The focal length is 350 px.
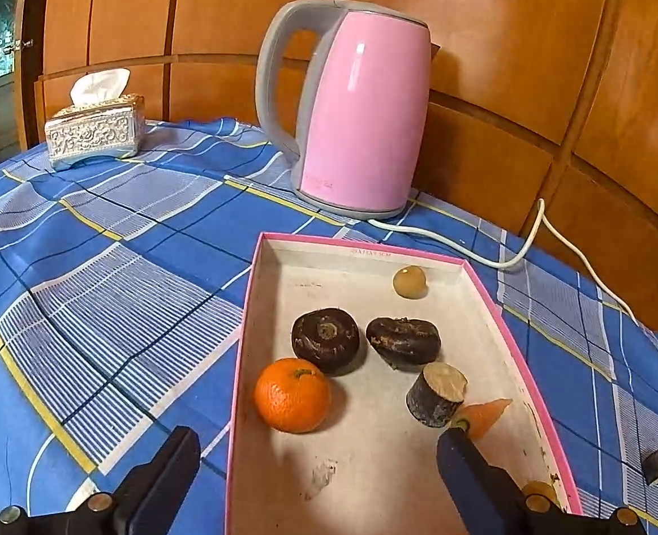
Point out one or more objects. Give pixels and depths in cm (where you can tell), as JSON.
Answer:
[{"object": "pink electric kettle", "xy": [360, 110], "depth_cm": 32.8}, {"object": "shallow pink-rimmed white cardboard tray", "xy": [264, 257]}, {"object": "round orange tangerine", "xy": [292, 394], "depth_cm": 15.8}, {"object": "pale yellow ball", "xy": [409, 281], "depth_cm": 28.3}]

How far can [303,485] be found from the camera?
14.9cm

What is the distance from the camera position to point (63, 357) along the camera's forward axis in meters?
0.179

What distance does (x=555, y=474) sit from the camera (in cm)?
15.1

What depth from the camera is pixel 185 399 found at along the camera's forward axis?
0.581 ft

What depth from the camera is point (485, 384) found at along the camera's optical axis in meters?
0.226

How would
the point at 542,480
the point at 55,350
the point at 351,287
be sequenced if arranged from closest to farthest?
the point at 542,480, the point at 55,350, the point at 351,287

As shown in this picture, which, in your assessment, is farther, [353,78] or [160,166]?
[160,166]

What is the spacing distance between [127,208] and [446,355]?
1.215ft

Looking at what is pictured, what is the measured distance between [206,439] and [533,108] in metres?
0.544

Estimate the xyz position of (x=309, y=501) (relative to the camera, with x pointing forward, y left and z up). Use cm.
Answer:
(14.2, 0.9, -11.3)

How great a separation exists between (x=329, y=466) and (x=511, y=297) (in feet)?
0.898

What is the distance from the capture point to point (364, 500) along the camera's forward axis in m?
0.147

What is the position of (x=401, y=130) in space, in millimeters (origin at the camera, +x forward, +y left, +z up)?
(348, -77, 149)

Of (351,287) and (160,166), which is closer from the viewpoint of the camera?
(351,287)

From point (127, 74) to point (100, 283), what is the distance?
1.471ft

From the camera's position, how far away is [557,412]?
0.734 ft

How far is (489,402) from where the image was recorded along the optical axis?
21.3cm
